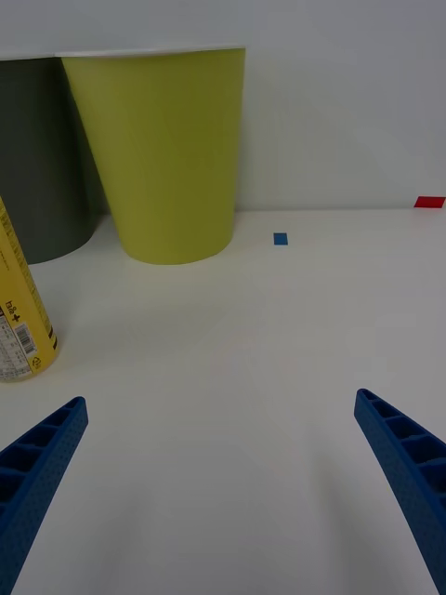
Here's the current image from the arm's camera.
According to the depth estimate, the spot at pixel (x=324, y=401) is 283 mm from the camera.
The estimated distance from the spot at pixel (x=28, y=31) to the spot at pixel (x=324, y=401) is 578 mm.
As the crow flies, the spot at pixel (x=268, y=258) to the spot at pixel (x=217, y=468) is 288 mm.
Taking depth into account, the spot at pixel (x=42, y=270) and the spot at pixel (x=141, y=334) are 202 mm apart.
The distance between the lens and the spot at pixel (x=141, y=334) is 357 mm.
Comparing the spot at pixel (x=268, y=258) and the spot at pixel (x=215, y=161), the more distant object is the spot at pixel (x=268, y=258).
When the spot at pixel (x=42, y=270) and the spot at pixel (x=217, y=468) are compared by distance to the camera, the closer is the spot at pixel (x=217, y=468).
